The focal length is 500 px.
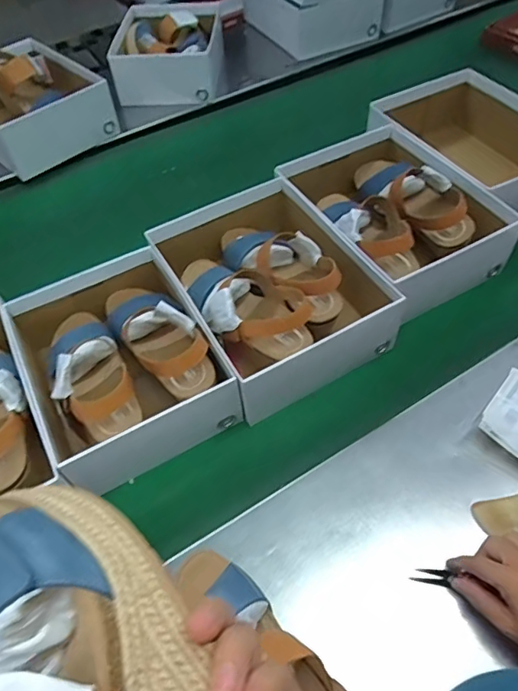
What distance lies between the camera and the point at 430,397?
2.059 feet

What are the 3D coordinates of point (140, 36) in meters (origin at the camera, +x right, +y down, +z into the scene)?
(-0.282, -0.739, 1.192)

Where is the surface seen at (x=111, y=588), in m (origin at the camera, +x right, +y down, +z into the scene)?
(-0.066, 0.109, 0.224)

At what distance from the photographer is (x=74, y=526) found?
0.801 feet

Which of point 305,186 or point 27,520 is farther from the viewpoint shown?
point 305,186

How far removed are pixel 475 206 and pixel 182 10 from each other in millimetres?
890

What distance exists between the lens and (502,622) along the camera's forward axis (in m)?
0.455

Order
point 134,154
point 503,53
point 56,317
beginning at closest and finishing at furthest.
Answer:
point 56,317 → point 134,154 → point 503,53

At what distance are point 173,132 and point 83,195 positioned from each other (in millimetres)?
218

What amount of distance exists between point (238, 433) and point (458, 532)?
11.06 inches

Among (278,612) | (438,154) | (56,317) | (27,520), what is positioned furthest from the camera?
(438,154)

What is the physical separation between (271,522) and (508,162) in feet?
2.797

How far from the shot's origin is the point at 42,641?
0.230m

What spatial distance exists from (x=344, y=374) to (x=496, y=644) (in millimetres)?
337

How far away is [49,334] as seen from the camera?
708mm

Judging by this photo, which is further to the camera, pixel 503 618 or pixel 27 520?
pixel 503 618

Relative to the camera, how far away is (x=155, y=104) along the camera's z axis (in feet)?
3.793

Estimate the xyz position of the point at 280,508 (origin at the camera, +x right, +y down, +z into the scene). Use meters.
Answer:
(0.024, 0.183, 0.558)

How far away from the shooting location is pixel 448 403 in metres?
0.630

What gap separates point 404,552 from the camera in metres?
0.540

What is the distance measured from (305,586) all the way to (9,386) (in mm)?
393

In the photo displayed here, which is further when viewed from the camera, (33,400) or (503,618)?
(33,400)

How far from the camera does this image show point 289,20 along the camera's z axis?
4.097 ft
